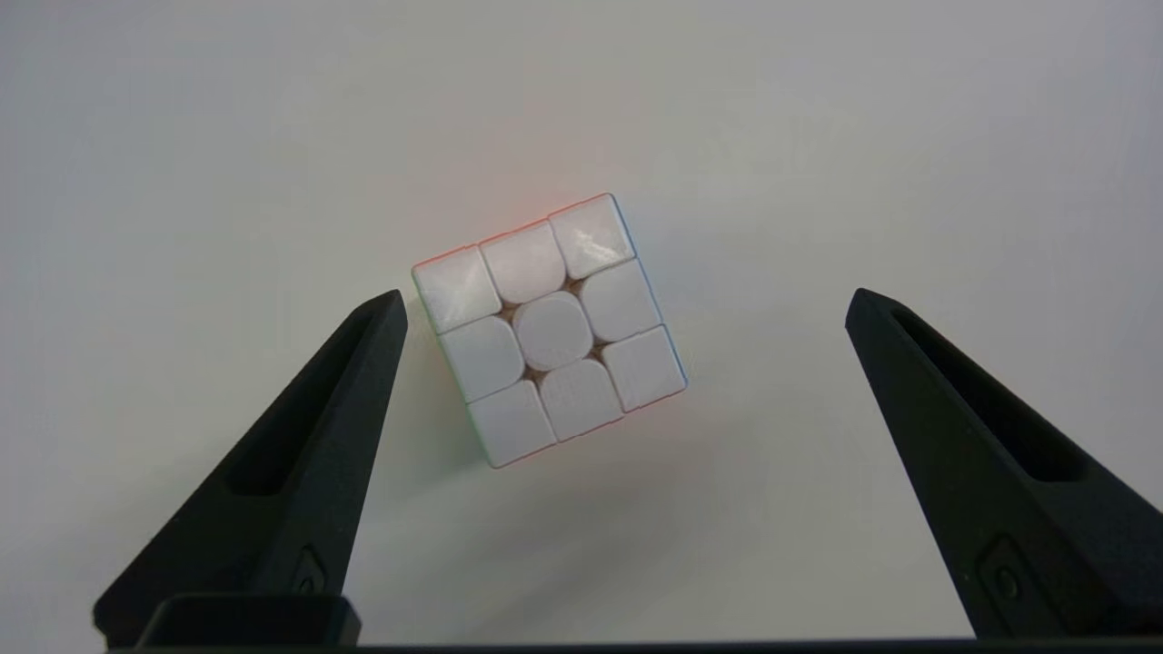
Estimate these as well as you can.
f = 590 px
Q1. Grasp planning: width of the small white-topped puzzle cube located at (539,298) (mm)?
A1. 55 mm.

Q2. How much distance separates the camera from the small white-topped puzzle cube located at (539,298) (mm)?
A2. 151 mm.

